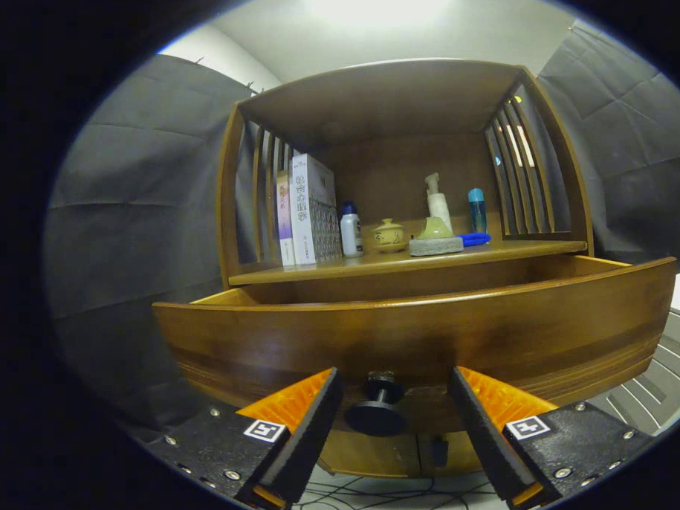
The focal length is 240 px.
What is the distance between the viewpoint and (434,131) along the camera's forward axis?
1.758 ft

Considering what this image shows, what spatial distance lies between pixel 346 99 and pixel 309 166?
7.06 inches

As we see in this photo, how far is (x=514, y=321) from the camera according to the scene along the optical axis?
0.360ft

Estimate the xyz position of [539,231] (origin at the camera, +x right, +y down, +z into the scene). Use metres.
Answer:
(0.352, -0.056, 0.329)

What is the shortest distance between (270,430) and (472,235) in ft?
1.521

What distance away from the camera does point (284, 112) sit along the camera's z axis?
0.425m

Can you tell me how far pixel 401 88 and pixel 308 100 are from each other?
0.180 meters

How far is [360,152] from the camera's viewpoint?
0.630 m

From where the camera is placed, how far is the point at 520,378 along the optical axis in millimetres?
110

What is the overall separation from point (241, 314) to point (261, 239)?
0.329 meters

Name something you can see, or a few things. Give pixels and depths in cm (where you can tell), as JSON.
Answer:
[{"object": "yellow lidded pot", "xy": [389, 236], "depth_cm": 49.9}, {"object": "dark round knob", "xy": [376, 407]}, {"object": "pump bottle", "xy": [438, 207], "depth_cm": 50.0}, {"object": "countertop", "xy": [506, 253], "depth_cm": 23.1}, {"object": "blue-capped bottle", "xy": [478, 210], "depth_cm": 46.5}, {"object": "grey sponge", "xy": [435, 246], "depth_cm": 29.1}]

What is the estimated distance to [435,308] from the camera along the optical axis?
12.3cm

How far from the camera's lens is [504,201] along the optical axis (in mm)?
481

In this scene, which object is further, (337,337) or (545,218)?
(545,218)

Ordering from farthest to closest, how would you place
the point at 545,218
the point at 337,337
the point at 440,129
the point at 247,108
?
the point at 440,129 → the point at 247,108 → the point at 545,218 → the point at 337,337

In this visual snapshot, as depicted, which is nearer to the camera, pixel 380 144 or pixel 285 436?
pixel 285 436

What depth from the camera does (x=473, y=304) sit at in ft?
0.381

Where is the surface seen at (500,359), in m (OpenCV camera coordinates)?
(0.097, 0.075, 0.114)
